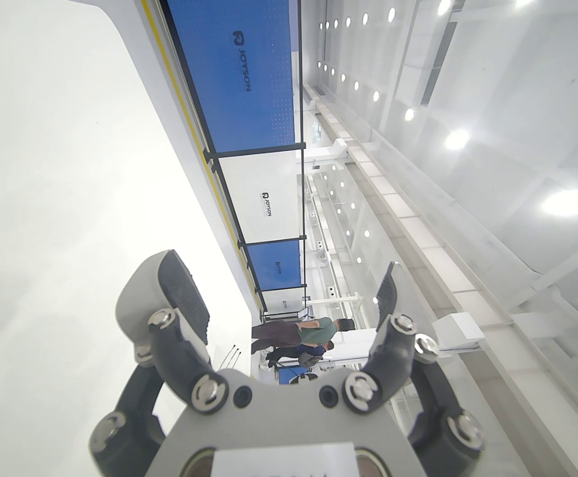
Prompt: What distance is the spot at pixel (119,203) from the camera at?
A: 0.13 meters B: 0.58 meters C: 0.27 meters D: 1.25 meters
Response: C

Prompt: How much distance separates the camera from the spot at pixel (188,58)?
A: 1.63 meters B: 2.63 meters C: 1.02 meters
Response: A

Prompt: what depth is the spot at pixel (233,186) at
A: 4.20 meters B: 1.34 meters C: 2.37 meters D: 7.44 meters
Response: C

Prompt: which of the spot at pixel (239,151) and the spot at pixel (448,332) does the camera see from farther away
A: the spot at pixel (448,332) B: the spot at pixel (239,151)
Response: A

